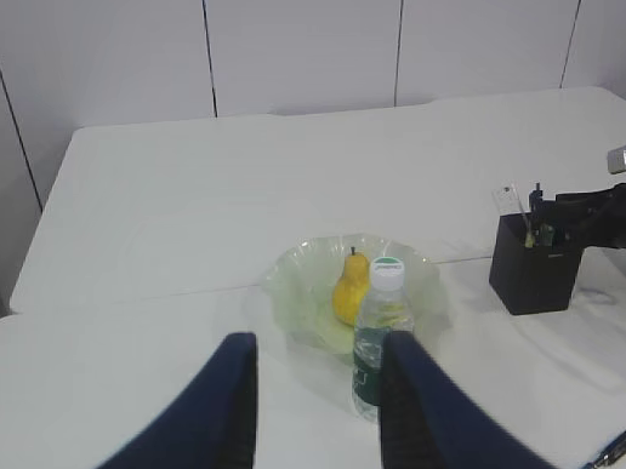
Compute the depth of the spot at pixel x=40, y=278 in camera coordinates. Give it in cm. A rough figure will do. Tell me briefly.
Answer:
The depth is 83 cm.
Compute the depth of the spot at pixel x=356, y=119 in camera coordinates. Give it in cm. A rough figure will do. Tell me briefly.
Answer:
The depth is 127 cm.
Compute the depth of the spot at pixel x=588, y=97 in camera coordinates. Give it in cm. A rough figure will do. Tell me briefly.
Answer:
The depth is 133 cm.
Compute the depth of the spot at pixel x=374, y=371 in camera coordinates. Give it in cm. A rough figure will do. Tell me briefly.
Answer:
The depth is 57 cm.
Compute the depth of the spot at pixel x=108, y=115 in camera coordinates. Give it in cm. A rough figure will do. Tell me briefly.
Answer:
The depth is 124 cm.
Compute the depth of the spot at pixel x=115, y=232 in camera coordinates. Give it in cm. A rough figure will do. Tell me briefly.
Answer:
The depth is 92 cm.
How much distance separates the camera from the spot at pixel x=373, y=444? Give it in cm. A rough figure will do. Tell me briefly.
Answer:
It's roughly 59 cm from the lens.
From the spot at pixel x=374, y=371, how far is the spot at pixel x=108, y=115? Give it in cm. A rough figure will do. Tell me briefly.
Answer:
I'd say 91 cm.
